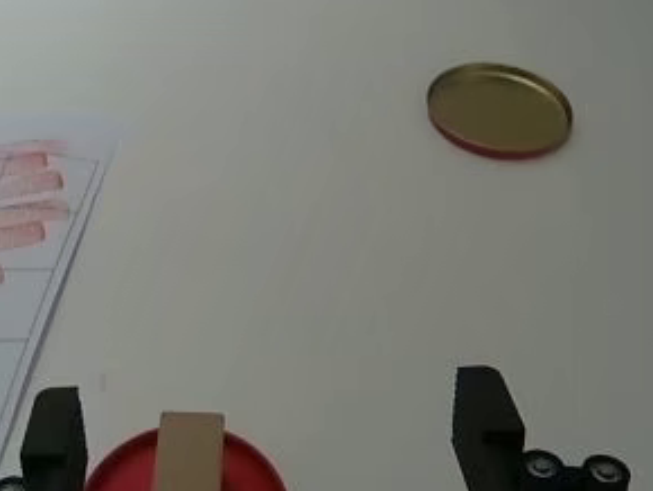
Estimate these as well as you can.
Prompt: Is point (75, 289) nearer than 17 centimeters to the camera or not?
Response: no

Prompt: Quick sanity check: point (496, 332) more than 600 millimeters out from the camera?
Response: no

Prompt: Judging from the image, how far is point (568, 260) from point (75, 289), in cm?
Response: 19.4 centimeters

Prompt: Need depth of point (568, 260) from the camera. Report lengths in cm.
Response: 36.5 centimeters

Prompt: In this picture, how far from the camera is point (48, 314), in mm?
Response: 322 millimeters

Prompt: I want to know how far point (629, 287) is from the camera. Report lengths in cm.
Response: 35.8 centimeters

